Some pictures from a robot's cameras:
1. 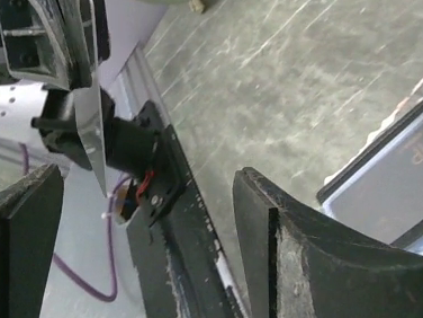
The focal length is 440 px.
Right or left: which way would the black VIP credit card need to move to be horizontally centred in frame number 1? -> left
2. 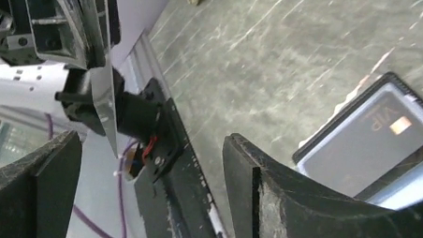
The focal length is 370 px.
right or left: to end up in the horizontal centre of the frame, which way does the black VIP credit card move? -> left
